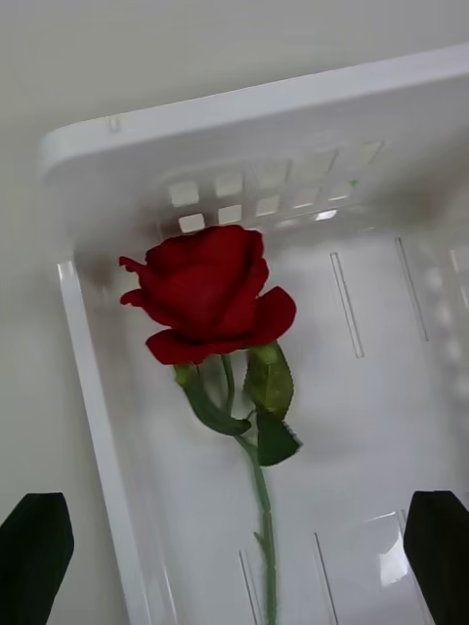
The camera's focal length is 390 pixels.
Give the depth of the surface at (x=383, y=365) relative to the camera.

10 inches.

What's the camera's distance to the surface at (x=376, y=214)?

10 inches.

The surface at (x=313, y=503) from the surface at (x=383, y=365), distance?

4 inches.

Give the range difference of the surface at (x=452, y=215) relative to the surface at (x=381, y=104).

3 inches.

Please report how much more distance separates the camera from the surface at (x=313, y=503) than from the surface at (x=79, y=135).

4 inches.

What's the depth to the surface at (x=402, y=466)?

10 inches.

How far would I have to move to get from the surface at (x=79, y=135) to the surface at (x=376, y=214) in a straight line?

8 inches.

